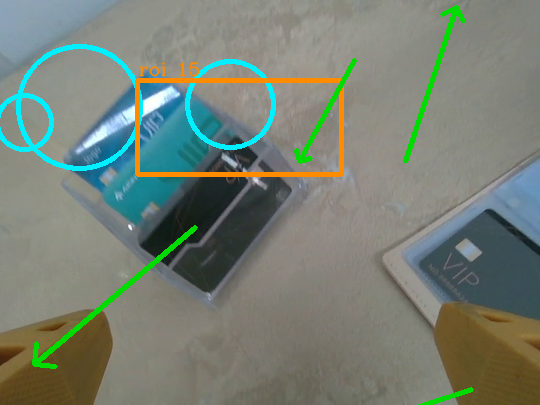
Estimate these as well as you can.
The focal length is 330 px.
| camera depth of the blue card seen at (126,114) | 218 millimetres. |
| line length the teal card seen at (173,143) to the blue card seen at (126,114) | 39 millimetres. |
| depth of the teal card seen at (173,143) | 212 millimetres. |
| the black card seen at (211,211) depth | 200 millimetres. |
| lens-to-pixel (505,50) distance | 234 millimetres. |
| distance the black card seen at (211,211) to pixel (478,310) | 147 millimetres. |
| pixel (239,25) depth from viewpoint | 337 millimetres. |
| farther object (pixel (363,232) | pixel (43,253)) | Pixel (43,253). |
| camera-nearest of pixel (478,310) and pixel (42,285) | Pixel (478,310). |
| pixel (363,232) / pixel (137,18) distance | 383 millimetres. |
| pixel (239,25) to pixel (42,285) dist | 302 millimetres. |
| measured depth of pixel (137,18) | 403 millimetres. |
